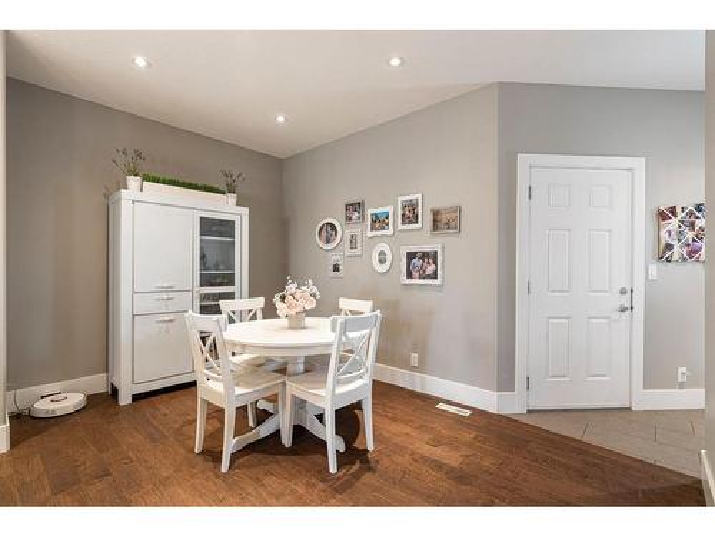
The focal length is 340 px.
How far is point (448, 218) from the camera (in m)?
2.985
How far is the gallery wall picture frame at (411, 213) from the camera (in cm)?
324.6
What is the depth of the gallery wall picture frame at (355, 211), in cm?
372.5
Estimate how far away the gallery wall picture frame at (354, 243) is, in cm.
374.8
